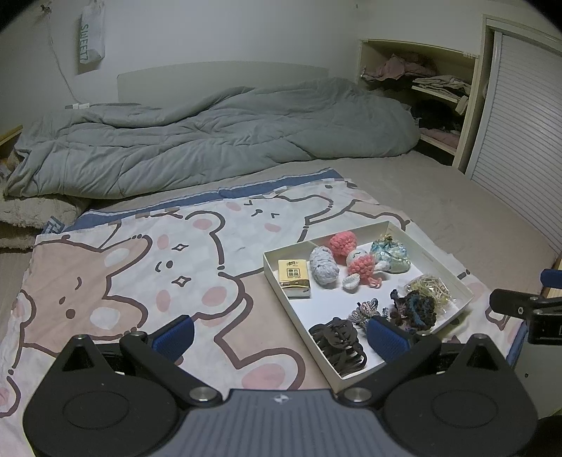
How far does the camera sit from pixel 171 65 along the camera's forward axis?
0.932 m

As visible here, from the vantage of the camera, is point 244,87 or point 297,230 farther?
point 244,87

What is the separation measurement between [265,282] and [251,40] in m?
1.294

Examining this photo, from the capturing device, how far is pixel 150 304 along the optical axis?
42.5cm

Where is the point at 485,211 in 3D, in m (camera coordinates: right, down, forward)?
(0.802, -0.176, 0.784)

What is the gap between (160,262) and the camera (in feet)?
1.660

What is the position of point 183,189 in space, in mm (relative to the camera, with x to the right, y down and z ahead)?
(-314, -218, 789)

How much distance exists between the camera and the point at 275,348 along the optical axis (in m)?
0.378

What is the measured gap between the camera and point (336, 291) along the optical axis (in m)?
0.470

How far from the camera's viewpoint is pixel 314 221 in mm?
648

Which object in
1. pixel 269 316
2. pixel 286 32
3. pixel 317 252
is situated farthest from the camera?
pixel 286 32

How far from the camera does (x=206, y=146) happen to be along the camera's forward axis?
0.824 m

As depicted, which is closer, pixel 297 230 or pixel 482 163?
pixel 297 230

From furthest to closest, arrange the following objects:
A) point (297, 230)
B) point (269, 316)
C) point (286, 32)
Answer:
point (286, 32) → point (297, 230) → point (269, 316)

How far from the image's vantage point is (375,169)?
3.216 feet

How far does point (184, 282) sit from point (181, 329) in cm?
37.3

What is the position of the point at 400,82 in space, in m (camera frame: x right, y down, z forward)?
(0.676, -0.984, 1.124)

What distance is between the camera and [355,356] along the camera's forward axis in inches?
13.36

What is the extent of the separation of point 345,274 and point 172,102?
1155mm

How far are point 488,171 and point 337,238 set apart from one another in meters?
1.028

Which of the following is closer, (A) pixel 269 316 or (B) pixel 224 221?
(A) pixel 269 316

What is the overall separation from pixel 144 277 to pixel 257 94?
1014mm

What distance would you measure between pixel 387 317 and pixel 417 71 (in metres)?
1.557
